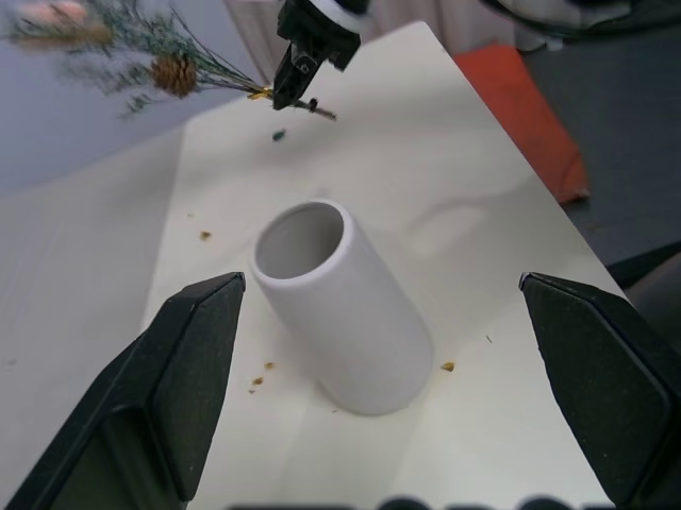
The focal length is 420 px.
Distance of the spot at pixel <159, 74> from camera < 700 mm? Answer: Yes
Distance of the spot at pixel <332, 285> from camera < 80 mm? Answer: No
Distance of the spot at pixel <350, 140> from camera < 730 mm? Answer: Yes
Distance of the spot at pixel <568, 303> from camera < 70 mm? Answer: No
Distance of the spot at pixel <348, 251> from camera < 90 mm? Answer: No
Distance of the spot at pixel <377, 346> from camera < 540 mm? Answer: Yes
